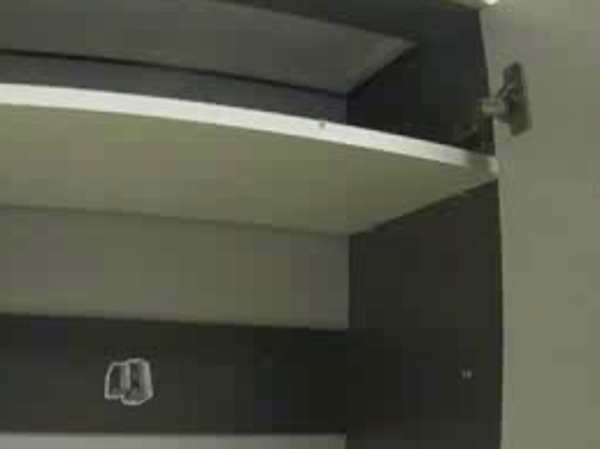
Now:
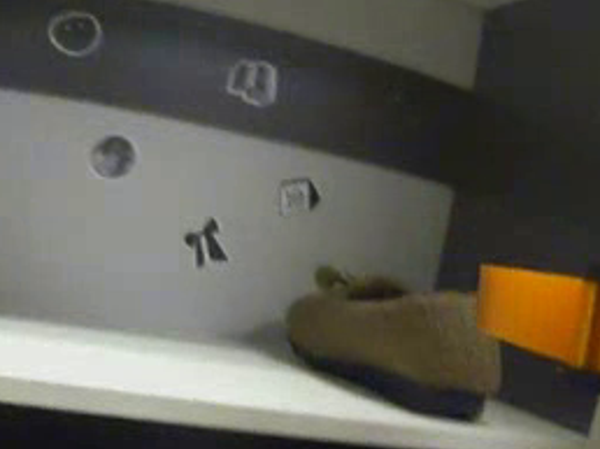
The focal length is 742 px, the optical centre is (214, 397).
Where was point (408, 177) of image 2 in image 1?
[295, 438]
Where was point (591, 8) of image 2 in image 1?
[440, 240]
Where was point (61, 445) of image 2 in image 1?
out of view
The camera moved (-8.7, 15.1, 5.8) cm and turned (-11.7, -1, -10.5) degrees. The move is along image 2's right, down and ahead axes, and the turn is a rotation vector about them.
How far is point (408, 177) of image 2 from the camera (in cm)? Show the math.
Same point in image 1: (295, 438)
Lens distortion: too large to triangulate
Depth ≈ 67.8 cm
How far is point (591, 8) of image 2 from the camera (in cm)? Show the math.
Same point in image 1: (440, 240)
Lens distortion: too large to triangulate
Depth ≈ 50.4 cm
